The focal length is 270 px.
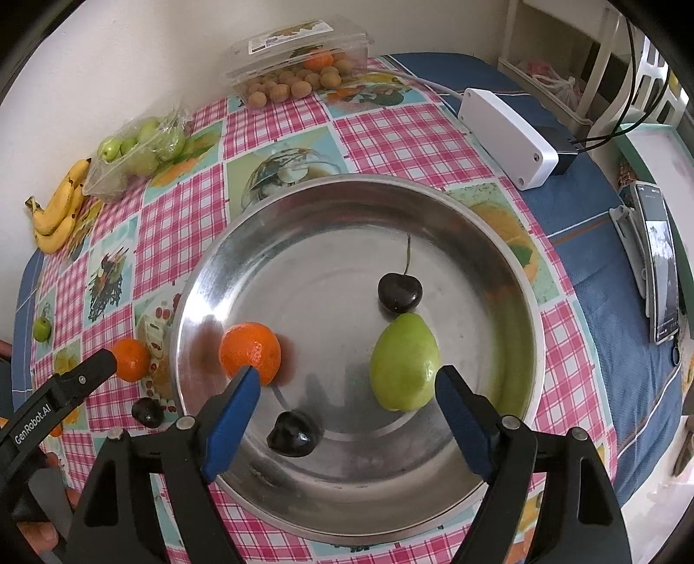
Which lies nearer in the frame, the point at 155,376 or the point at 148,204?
the point at 155,376

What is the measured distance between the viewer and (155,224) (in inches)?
9.05

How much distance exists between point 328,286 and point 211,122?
0.323m

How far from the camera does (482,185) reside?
0.645 ft

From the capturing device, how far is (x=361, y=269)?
0.184 meters

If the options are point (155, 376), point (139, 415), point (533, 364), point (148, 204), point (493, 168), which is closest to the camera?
point (533, 364)

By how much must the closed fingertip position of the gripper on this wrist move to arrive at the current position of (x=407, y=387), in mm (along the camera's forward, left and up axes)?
(-3, -30, -8)

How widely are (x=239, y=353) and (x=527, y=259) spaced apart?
213mm

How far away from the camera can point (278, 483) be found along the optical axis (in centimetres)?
13.6

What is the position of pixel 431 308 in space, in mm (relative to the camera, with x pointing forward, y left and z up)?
(170, -57, -7)

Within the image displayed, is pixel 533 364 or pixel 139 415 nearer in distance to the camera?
pixel 533 364

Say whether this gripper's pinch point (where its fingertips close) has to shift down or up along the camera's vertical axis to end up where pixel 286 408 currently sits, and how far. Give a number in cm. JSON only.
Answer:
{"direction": "down", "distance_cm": 3.6}

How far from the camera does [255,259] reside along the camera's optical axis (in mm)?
187

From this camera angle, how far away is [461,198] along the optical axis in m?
0.194

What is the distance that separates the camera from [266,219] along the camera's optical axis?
17.7cm

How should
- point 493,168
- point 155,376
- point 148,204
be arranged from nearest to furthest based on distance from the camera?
point 155,376 → point 493,168 → point 148,204

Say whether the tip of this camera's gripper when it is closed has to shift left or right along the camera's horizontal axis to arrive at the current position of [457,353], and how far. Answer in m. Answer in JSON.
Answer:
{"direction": "right", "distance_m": 0.071}

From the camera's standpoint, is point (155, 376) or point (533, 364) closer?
point (533, 364)

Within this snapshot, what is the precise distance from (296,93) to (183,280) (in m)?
0.262

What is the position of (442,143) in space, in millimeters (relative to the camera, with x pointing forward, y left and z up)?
(215, -94, 150)

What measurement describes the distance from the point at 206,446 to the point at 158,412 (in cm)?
15.8

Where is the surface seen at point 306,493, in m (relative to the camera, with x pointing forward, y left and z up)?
(0.134, 0.024, -0.123)

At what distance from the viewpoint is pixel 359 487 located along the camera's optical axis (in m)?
0.137

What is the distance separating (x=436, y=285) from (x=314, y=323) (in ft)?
0.282

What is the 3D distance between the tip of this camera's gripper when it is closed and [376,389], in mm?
22

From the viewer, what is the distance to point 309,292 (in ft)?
0.603
